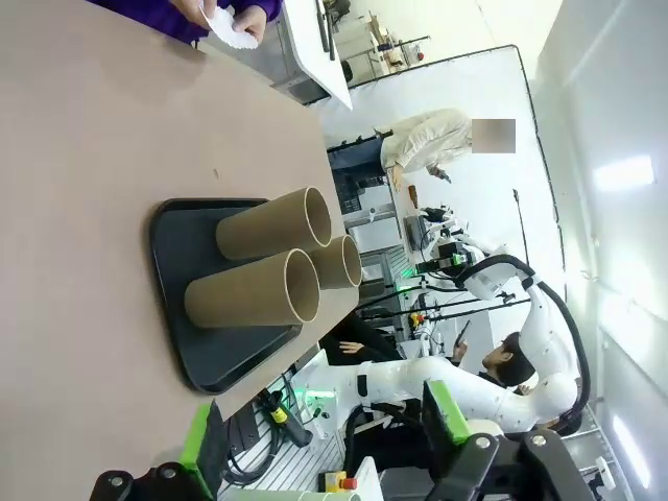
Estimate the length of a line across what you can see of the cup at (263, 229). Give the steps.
True size ≈ 16.9 cm
Opposite edges: (217, 241), (329, 213)
Size in pixels = √((329 − 217)² + (241 − 213)²) = 115 px
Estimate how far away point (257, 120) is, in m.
0.71
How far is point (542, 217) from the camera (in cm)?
307.1
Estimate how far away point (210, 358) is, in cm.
48.0
